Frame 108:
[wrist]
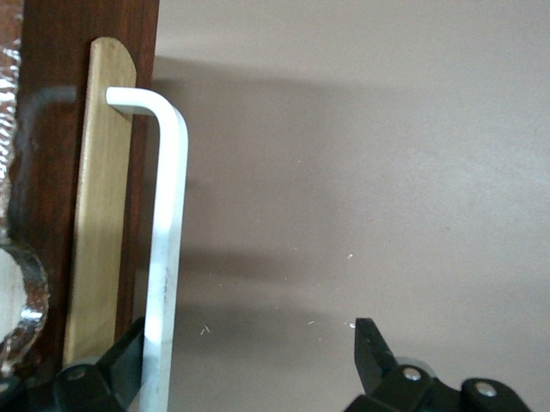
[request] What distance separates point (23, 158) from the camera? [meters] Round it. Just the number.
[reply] 0.11
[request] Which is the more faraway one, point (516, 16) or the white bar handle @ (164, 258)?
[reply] point (516, 16)
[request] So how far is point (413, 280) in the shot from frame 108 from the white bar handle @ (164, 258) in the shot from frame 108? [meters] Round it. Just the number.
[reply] 0.20
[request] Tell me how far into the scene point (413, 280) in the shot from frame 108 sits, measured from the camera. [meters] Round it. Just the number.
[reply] 0.26
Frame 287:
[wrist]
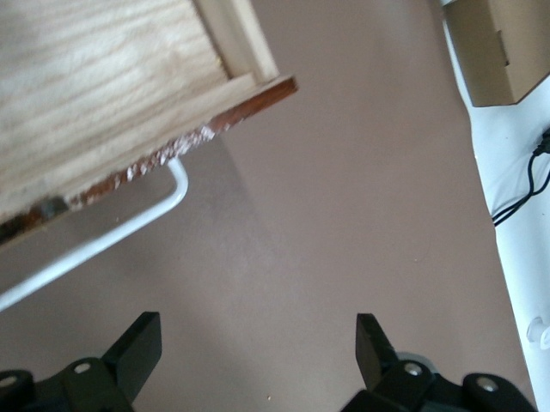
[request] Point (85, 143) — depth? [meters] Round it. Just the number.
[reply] 0.22
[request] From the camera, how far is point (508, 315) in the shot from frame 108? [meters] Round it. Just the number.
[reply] 0.24
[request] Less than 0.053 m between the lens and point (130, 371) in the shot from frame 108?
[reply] No
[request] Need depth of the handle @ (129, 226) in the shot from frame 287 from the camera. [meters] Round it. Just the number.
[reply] 0.34
